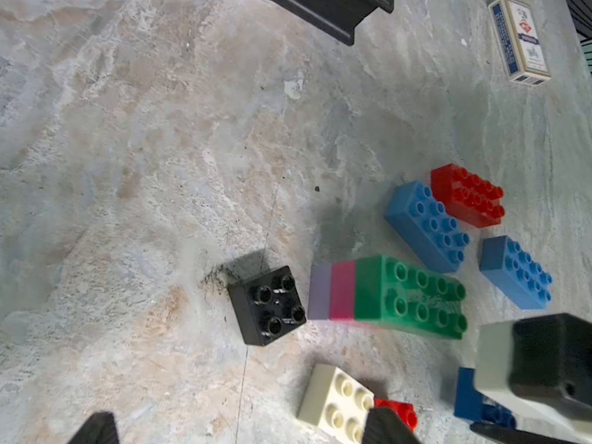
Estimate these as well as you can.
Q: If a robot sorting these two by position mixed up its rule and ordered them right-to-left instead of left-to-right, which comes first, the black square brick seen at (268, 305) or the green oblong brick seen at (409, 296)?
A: The green oblong brick
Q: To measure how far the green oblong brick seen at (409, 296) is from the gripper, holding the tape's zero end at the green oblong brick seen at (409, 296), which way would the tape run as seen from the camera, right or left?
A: Left
